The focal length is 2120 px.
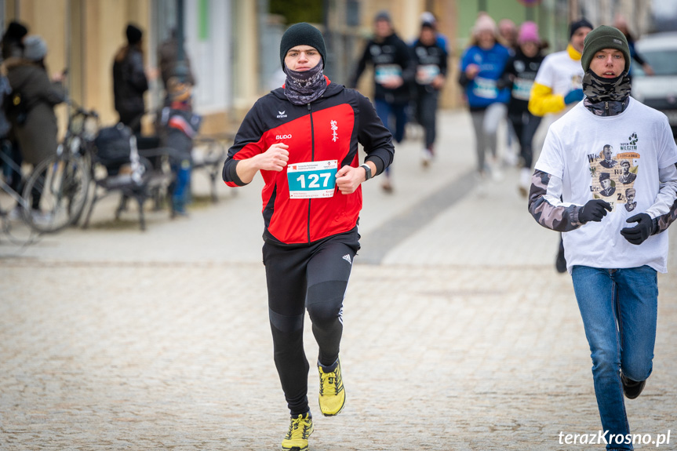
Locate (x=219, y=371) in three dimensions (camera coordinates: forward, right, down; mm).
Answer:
(12141, -682, 834)

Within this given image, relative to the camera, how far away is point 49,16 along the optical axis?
31328 millimetres

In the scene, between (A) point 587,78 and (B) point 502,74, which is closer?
(A) point 587,78

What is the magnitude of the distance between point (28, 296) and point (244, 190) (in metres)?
13.2

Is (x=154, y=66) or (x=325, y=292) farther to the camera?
(x=154, y=66)

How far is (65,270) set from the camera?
18.3 metres

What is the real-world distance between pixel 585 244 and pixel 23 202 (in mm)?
12500

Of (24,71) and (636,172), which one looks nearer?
(636,172)

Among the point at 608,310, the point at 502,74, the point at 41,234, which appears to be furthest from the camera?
the point at 502,74

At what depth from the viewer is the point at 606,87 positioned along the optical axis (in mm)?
8508

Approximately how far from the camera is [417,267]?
1861 centimetres

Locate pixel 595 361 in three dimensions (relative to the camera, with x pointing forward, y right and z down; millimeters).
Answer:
(8328, 1006, 532)

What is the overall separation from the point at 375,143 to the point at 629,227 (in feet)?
4.52

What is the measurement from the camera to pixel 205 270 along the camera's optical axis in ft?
60.1

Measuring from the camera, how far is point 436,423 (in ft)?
33.0

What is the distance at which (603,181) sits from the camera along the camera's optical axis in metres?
8.53

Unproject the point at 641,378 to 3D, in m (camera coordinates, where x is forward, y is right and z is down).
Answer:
(8.65, 1.23, 0.62)

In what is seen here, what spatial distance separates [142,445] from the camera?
9.38m

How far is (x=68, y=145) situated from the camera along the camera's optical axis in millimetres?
21719

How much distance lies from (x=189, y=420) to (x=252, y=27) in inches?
1557

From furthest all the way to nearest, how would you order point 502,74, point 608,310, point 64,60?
point 64,60
point 502,74
point 608,310

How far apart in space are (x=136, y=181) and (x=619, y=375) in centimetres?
1375

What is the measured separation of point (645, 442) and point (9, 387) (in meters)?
3.73
